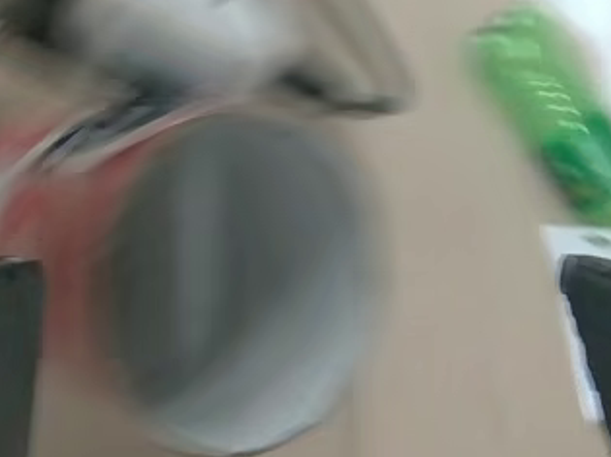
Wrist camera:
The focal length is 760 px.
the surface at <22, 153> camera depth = 19 cm
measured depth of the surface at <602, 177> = 61 cm
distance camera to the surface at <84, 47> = 19 cm
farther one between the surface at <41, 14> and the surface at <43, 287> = The surface at <41, 14>
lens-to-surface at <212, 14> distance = 19 cm
